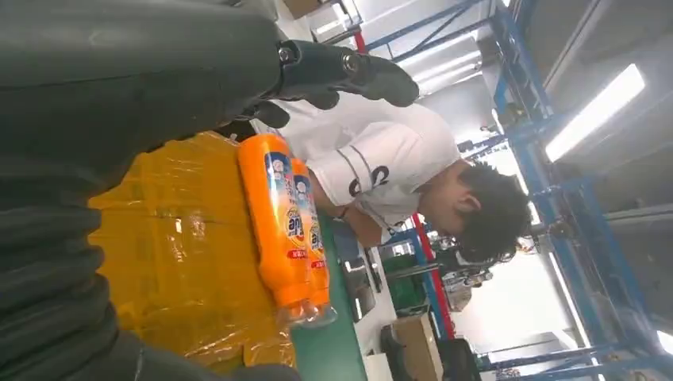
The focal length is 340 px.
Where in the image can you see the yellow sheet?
(174, 262)

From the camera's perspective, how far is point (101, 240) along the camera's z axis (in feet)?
0.928

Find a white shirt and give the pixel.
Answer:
(381, 158)
